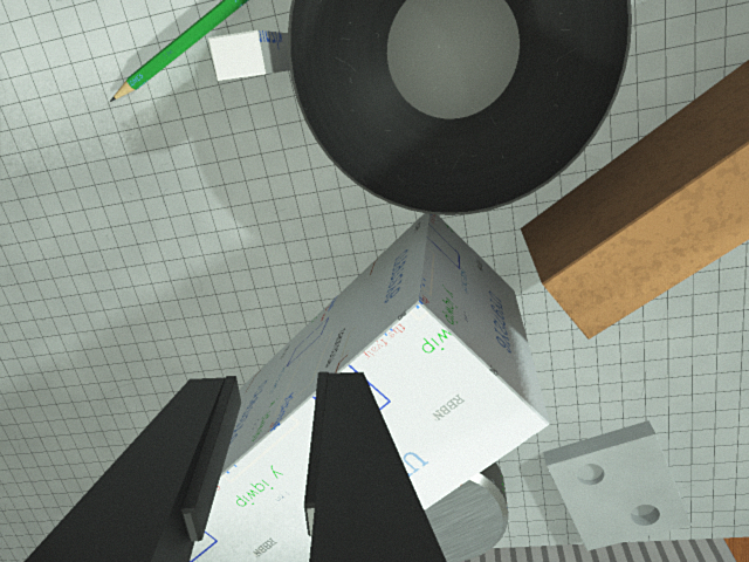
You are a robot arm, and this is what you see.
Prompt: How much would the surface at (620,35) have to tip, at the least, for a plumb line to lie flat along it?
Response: 17°

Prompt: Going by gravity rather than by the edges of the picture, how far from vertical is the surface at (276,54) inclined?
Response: 0°

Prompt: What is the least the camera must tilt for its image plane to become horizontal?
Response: 24°

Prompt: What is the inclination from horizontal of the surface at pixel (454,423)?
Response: 0°

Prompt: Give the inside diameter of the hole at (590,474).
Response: 1.8 centimeters

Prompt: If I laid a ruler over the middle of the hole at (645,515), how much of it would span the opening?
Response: 1.8 centimeters

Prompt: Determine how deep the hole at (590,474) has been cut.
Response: 0.5 centimeters

